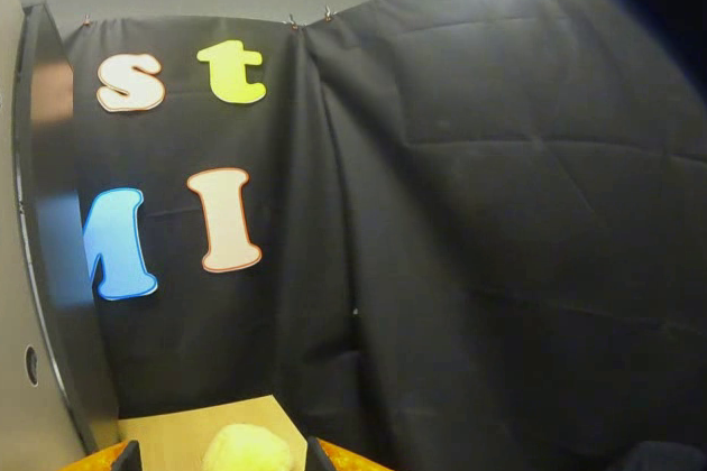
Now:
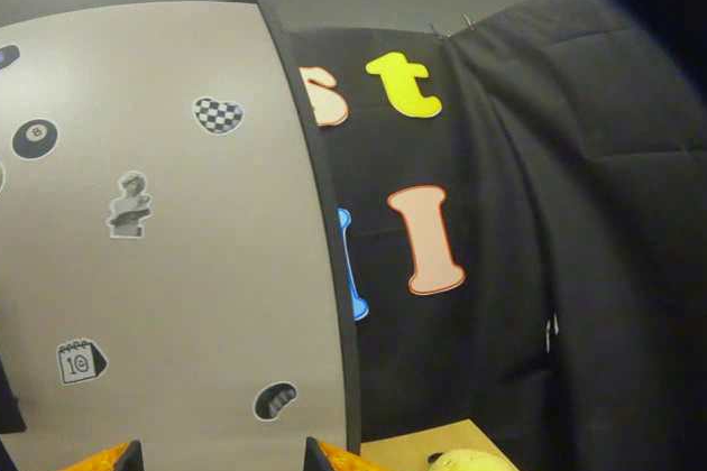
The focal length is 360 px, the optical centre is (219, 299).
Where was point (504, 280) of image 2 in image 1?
[308, 261]
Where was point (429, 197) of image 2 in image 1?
[230, 179]
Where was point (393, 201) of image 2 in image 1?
[192, 182]
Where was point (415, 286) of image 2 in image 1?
[208, 264]
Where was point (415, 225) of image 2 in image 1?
[212, 206]
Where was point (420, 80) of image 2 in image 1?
[250, 67]
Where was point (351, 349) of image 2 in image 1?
[55, 325]
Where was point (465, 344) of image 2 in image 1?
[263, 322]
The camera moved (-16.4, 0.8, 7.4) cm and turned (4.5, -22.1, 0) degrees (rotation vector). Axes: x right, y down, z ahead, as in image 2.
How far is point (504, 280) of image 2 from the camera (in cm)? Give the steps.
Match in image 1: (308, 261)
Lens distortion: too large to triangulate
Depth ≈ 71.2 cm
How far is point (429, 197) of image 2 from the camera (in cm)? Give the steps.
Match in image 1: (230, 179)
Lens distortion: too large to triangulate
Depth ≈ 77.6 cm
